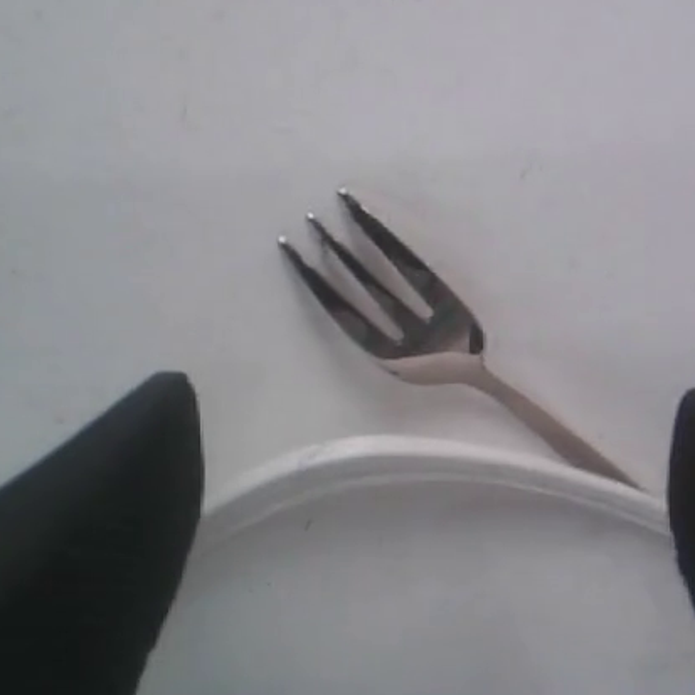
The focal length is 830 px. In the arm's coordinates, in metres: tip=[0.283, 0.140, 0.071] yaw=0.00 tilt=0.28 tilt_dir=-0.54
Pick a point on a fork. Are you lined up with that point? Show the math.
Fork: pixel (440, 349)
Going straight down, the gripper lands at: (373, 264)
Gap right in the picture ~ 0.014 m
Gap up in the picture ~ -0.022 m
Picture right, in the arm's axes = (cos(yaw), sin(yaw)) = (cos(0.00), sin(0.00)) = (1.000, 0.000)
Picture up, in the arm's axes = (-sin(yaw), cos(yaw)) = (0.000, 1.000)
Move = gap right * picture right + gap up * picture up = 0.014 * (1.000, 0.000) + (-0.022) * (0.000, 1.000) = (0.014, -0.022) m
New position = tip + move = (0.283, 0.140) + (0.014, -0.022) = (0.297, 0.118) m
Length of the move = sqrt(0.014**2 + (-0.022)**2) = 0.026 m
Lined up (within 0.02 m)? 0.026 >= 0.02, so no
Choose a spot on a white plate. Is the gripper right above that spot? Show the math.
White plate: pixel (376, 571)
Going straight down, the gripper lands at: (373, 264)
Gap right in the picture ~ -0.001 m
Gap up in the picture ~ -0.088 m
Picture right, in the arm's axes = (cos(yaw), sin(yaw)) = (cos(0.00), sin(0.00)) = (1.000, 0.000)
Picture up, in the arm's axes = (-sin(yaw), cos(yaw)) = (0.000, 1.000)
Move = gap right * picture right + gap up * picture up = -0.001 * (1.000, 0.000) + (-0.088) * (0.000, 1.000) = (-0.001, -0.088) m
New position = tip + move = (0.283, 0.140) + (-0.001, -0.088) = (0.282, 0.052) m
Length of the move = sqrt((-0.001)**2 + (-0.088)**2) = 0.088 m
Lined up (within 0.02 m)? 0.088 >= 0.02, so no
